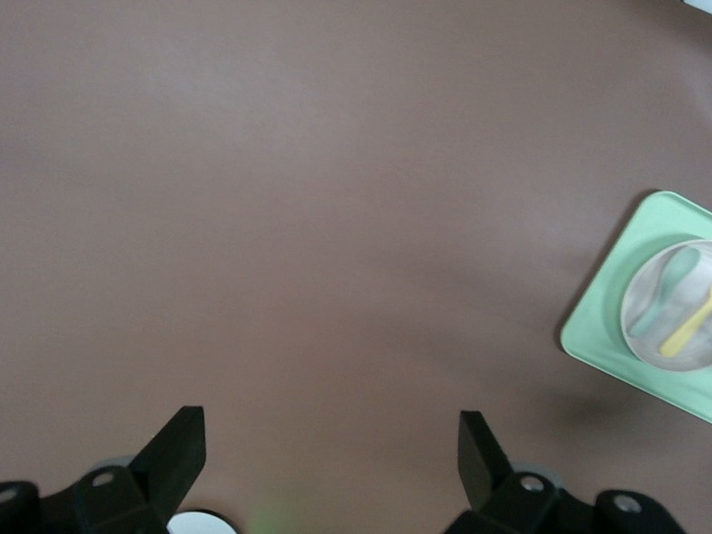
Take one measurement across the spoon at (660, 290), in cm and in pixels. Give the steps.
Physical size ≈ 14.7 cm
Opposite edges: (628, 334), (692, 248)
Size in the image = √((692 − 628)² + (334 − 248)²) = 107 px
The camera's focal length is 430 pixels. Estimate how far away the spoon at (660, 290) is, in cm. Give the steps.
Distance = focal length × physical size ÷ size in the image = 430 × 14.7 ÷ 107 = 59.1 cm
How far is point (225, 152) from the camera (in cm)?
57.5
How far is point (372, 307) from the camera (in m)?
0.623
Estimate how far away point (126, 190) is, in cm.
58.3
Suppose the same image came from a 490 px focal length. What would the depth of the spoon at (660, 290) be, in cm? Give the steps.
Distance = focal length × physical size ÷ size in the image = 490 × 14.7 ÷ 107 = 67.3 cm
